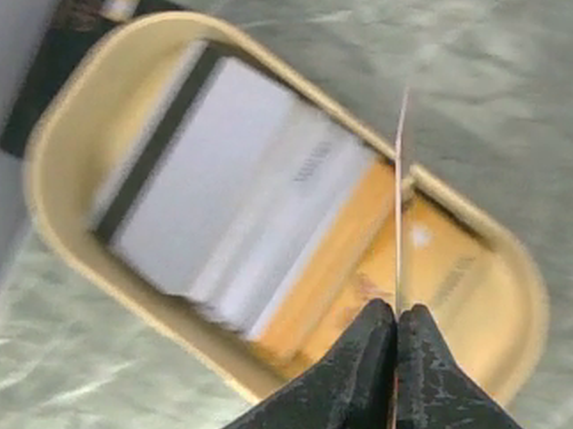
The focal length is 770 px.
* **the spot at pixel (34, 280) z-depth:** 34.2 centimetres
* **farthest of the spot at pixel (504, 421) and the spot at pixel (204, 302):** the spot at pixel (204, 302)
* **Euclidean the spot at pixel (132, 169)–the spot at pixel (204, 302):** 5.7 centimetres
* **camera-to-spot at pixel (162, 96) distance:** 30.0 centimetres
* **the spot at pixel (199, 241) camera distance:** 30.1 centimetres
